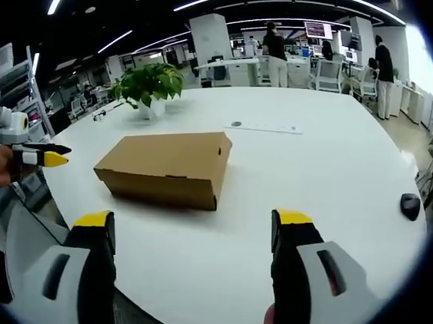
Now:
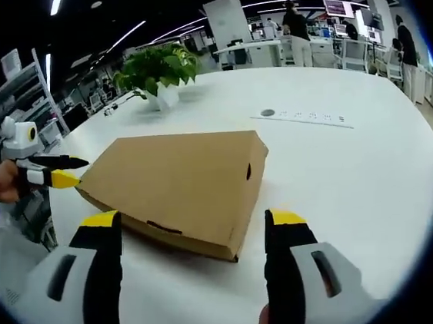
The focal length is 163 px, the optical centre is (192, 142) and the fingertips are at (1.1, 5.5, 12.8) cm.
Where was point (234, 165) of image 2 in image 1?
[209, 149]
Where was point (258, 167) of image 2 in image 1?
[225, 152]
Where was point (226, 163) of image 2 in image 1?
[203, 149]
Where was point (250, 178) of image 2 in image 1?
[220, 154]
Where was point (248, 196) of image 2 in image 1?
[219, 165]
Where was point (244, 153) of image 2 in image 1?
[216, 143]
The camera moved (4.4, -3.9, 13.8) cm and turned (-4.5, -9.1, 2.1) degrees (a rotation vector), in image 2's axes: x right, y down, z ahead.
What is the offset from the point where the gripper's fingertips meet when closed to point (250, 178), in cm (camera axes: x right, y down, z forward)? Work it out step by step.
Match in image 1: (220, 154)
Lens distortion: small
Corrected for the turn = (220, 154) rotated by (4.5, 9.1, -2.1) degrees = (248, 140)
Shift in y = 140 - 178 = -38 px
Pixels from centre = 140 - 142 = -2 px
Depth = (focal length * move down - pixels from centre * move ahead) / shift = (163 * (-3.9) - (-2) * 13.8) / (-38) = (-635.7 - (-27.6)) / (-38) = -608.1 / (-38) = 16.0 cm
Right of the camera: about 6.1 cm
Down from the camera: about 3.8 cm
Offset = (right, down, depth) - fingertips = (6.1, 3.8, 16.0) - (1.1, 5.5, 12.8) = (5.0, -1.7, 3.2) cm
If I closed now, would that point be between the fingertips? no
